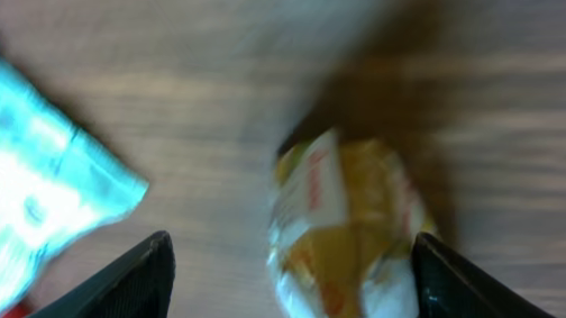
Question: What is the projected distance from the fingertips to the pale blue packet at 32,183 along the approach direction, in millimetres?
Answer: 43

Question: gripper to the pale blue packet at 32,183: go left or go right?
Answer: left

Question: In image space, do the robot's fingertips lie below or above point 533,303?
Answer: above

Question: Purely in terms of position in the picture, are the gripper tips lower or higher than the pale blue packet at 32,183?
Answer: lower

